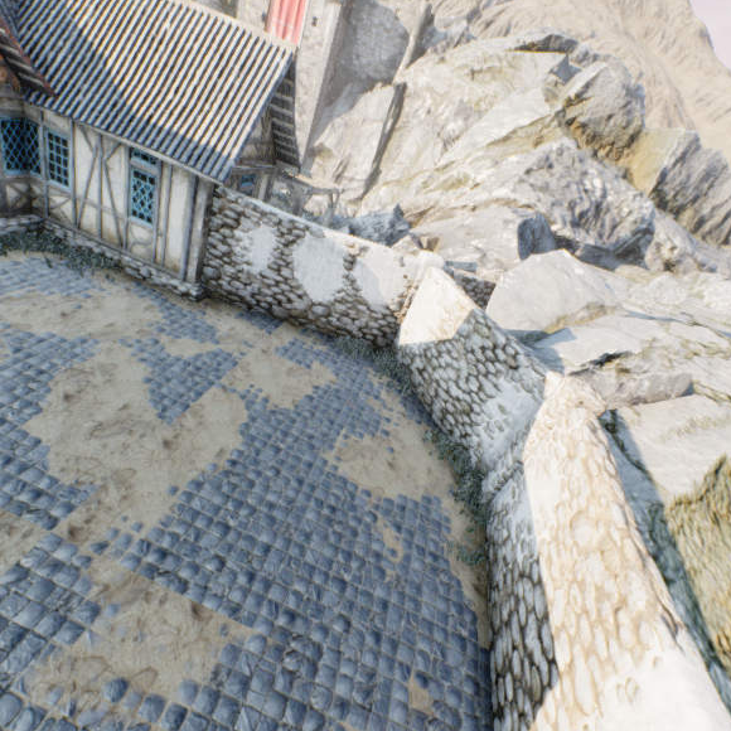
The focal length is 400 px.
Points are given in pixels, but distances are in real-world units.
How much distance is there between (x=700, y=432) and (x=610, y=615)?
18.5 feet

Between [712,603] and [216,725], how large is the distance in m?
6.72

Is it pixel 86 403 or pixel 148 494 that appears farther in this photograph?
pixel 86 403

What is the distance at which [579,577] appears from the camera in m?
5.04

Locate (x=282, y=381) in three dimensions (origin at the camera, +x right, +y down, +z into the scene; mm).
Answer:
(-2024, 400, 9759)

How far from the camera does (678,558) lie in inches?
237

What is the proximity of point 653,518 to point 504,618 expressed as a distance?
9.18ft

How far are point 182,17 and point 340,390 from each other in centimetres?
990

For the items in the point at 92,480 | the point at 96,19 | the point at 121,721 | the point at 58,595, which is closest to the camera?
the point at 121,721

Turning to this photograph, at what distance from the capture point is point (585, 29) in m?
64.6

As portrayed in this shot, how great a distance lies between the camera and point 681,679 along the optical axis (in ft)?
11.2

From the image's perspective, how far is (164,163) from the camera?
389 inches

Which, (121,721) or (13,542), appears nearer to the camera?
(121,721)

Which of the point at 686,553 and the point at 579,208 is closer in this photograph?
the point at 686,553

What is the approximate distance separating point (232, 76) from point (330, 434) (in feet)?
29.1

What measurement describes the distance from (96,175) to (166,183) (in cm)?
207

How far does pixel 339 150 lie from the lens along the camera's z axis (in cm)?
3892

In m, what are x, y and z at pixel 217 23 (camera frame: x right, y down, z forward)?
(-3.64, -8.34, 10.05)

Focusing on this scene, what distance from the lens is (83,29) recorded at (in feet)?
32.4

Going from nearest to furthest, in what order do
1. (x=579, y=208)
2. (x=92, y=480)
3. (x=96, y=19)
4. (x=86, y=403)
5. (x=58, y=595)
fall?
(x=58, y=595) < (x=92, y=480) < (x=86, y=403) < (x=96, y=19) < (x=579, y=208)

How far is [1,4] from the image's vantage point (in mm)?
9515

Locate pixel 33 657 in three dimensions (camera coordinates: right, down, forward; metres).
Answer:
(-3.60, 3.17, 4.14)

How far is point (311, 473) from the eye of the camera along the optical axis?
7.70 meters
